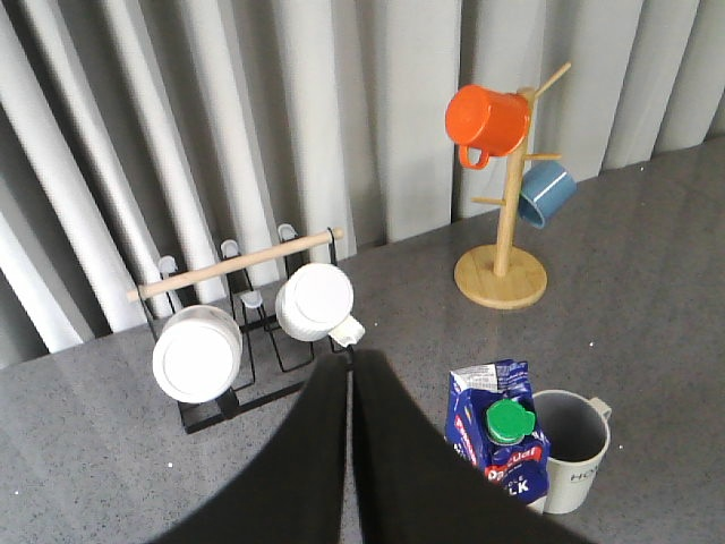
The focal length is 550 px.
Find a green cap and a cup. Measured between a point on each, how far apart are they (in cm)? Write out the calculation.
Green cap: pixel (510, 422), depth ≈ 43.1 cm
Cup: pixel (574, 425), depth ≈ 56.4 cm
Difference across the image ≈ 11.0 cm
Depth difference = 56.4 − 43.1 = 13.3 cm
Total distance = √(difference across the image² + depth difference²) = √(11.0² + 13.3²) = 17.3 cm
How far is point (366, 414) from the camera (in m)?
0.086
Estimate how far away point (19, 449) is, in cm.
65.5
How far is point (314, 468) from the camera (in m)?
0.072
